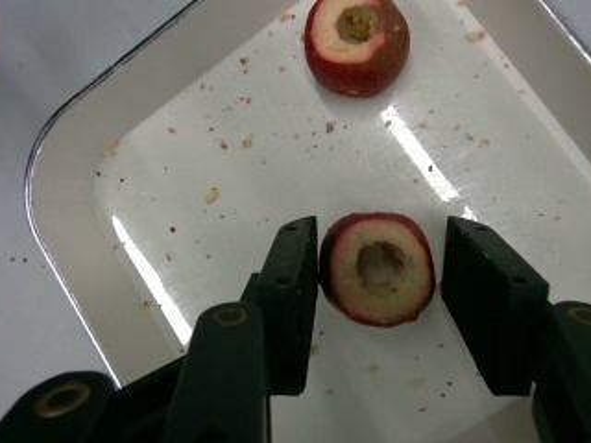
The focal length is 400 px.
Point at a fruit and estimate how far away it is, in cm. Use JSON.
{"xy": [357, 32], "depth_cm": 10.4}
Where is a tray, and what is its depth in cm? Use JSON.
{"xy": [202, 150], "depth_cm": 12.7}
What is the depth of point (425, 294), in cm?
9.6
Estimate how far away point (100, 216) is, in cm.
13.1
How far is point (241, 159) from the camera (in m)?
0.125
